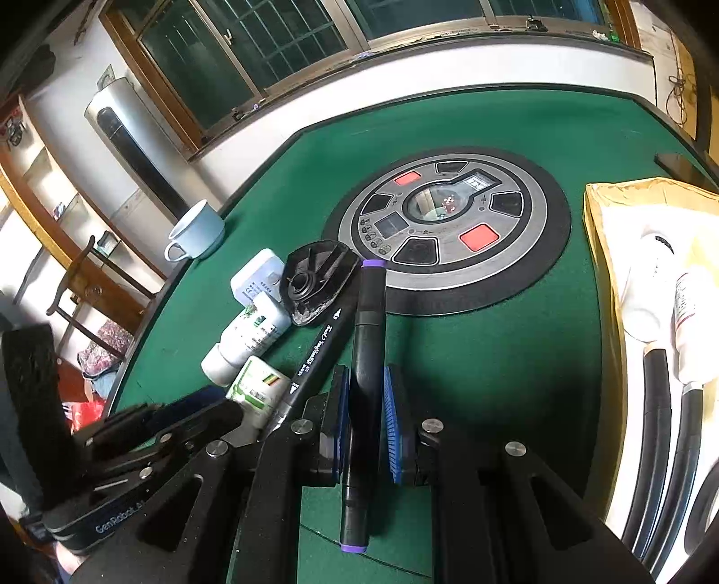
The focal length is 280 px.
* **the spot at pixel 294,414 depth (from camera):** 149 millimetres.
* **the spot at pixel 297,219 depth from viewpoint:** 307 millimetres.
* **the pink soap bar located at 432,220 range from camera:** No pink soap bar visible.
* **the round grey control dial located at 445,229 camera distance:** 198 millimetres.
